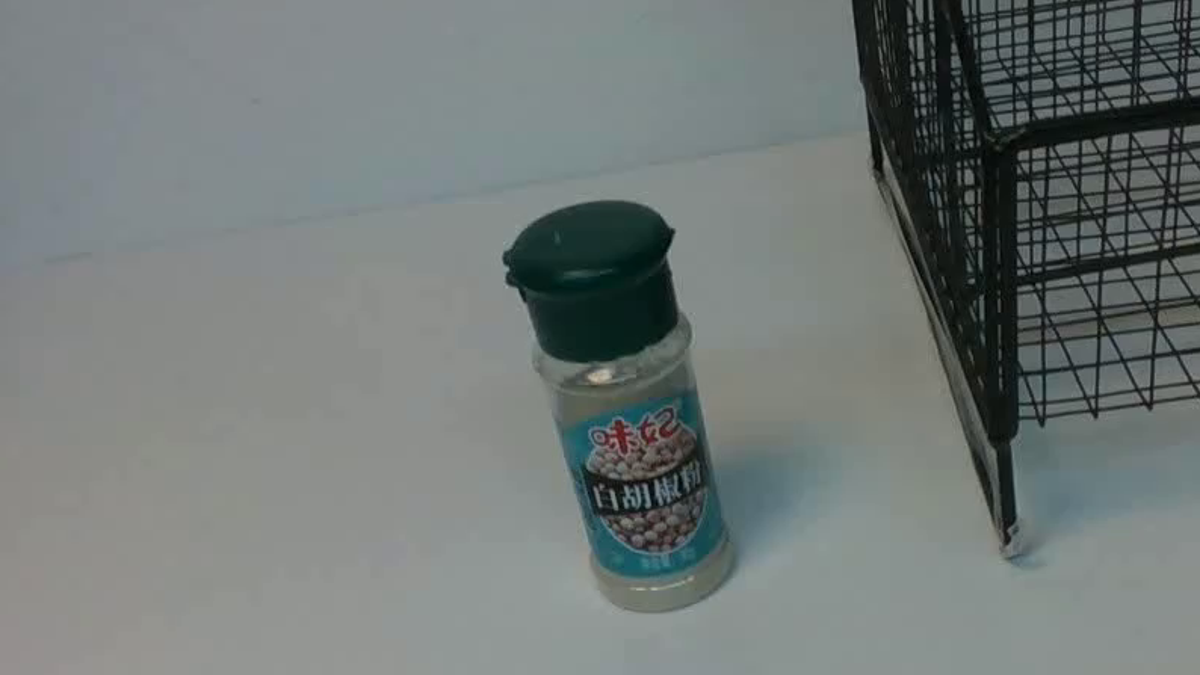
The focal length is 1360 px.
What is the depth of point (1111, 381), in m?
0.415
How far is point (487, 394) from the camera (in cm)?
45.6
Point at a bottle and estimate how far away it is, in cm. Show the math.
Location: (624, 408)
Edge pixels: (579, 205), (669, 610)
Size in pixels = √((669 - 579)² + (610 - 205)²) = 415 px
Physical size ≈ 10.6 cm
Distance = focal length × physical size / size in pixels = 1360 × 10.6 / 415 = 34.7 cm
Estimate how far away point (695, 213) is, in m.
0.541
